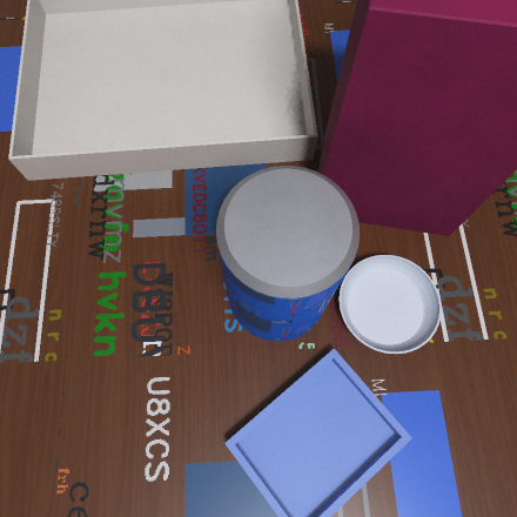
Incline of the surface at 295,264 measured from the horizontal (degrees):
0 degrees
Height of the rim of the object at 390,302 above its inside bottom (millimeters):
12 millimetres
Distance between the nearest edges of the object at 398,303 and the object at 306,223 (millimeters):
7 millimetres
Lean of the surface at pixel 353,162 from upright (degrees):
0 degrees
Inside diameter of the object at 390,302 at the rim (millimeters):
63 millimetres
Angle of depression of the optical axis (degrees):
71 degrees
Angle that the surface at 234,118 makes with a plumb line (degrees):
90 degrees
